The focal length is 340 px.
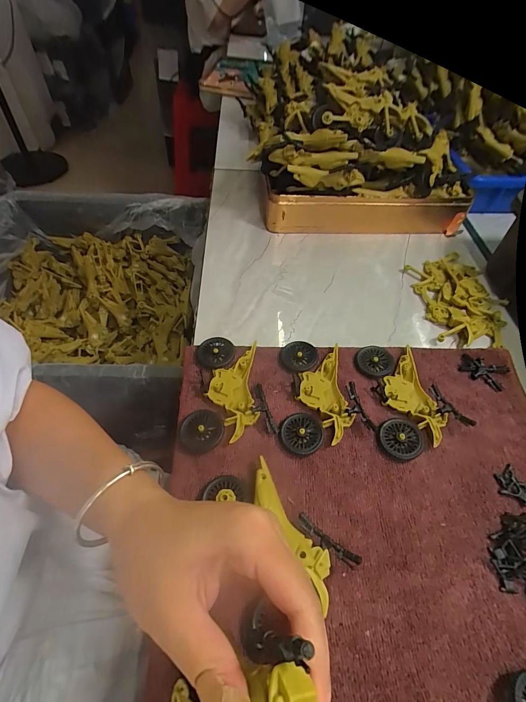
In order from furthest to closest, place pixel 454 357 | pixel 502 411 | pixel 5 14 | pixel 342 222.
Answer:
pixel 5 14, pixel 342 222, pixel 454 357, pixel 502 411

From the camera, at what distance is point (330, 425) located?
0.300 m

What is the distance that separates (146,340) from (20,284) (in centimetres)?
29.7

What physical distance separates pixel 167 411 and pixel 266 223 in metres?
0.317

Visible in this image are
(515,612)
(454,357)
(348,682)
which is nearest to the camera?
(348,682)

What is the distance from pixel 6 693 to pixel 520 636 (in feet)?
1.070

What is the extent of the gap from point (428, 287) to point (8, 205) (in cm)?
76.5

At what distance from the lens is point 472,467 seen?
0.288m

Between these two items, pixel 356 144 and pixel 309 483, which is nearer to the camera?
pixel 309 483

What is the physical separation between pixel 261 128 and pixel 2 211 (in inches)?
20.35

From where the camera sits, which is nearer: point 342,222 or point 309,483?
point 309,483

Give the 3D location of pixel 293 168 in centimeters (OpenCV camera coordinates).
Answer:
(3.6, -21.8, 40.2)

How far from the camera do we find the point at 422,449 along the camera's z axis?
0.287 meters

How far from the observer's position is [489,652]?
0.216 metres

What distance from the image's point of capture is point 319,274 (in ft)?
1.413

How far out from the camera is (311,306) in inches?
15.77

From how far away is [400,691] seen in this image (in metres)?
0.202

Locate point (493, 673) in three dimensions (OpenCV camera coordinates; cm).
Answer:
(14.4, 20.1, 21.0)

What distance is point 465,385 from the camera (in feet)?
1.109

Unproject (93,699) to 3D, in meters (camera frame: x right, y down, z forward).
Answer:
(-0.124, 0.255, 0.247)

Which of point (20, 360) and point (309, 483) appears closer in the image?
point (20, 360)

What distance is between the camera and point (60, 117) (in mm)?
2016

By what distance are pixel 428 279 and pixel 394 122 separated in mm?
205
